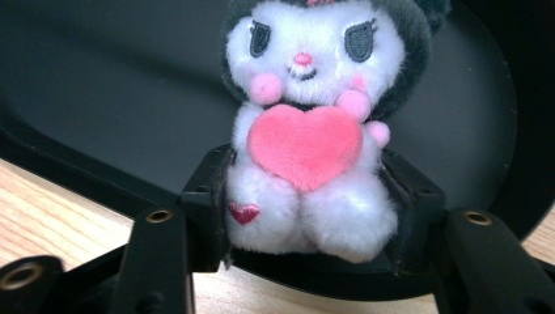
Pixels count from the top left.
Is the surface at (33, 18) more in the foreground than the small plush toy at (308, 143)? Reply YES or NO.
NO

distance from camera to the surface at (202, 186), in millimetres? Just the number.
74

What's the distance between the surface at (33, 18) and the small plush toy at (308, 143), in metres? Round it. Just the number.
0.18

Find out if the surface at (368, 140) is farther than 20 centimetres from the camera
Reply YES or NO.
NO

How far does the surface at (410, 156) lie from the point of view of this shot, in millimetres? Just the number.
125

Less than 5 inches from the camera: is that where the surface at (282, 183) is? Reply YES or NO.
YES

